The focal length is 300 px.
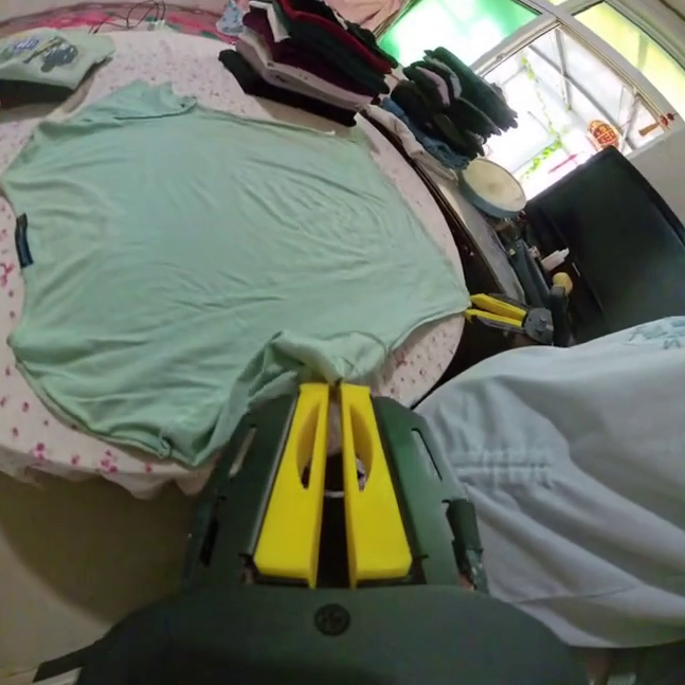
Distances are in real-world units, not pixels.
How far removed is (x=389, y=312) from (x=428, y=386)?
0.442ft

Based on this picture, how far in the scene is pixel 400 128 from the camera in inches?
38.62

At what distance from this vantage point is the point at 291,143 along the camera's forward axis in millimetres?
564

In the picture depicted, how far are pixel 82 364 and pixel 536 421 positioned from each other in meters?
0.410

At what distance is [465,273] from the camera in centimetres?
93.5

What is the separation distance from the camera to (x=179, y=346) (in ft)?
0.848

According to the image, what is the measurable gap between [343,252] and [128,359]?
35.4cm

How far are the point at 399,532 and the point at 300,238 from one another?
42.7cm

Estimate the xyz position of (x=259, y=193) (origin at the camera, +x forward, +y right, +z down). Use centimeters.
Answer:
(42.7, -12.5, -23.5)

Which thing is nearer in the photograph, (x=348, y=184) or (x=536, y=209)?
(x=348, y=184)

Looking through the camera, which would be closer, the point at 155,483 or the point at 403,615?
the point at 403,615

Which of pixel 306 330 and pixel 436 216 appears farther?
pixel 436 216

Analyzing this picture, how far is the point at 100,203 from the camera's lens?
262 mm

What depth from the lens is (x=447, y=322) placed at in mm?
596

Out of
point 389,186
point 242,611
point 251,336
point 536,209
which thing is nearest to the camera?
point 242,611

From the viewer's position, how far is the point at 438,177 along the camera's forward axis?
1074 millimetres

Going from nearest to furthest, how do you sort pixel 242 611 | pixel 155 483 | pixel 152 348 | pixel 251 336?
pixel 242 611, pixel 155 483, pixel 152 348, pixel 251 336

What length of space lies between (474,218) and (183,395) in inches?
48.73

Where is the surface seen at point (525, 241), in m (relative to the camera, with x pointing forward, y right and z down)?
(1.257, 0.877, -0.512)

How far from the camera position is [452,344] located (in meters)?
0.572

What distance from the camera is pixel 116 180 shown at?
0.286m

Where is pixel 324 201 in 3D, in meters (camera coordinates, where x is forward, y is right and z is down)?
(0.520, -0.032, -0.260)

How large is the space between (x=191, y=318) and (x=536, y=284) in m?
1.264
